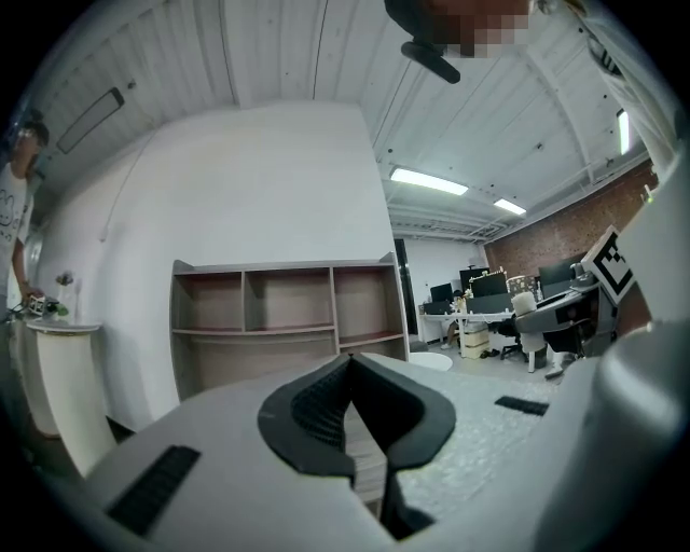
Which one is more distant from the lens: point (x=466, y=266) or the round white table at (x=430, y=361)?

Point (x=466, y=266)

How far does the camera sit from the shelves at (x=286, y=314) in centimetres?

Approximately 63.3 cm

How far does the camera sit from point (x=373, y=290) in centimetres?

Approximately 72.8 cm

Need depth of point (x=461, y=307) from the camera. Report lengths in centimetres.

Approximately 255.7 cm

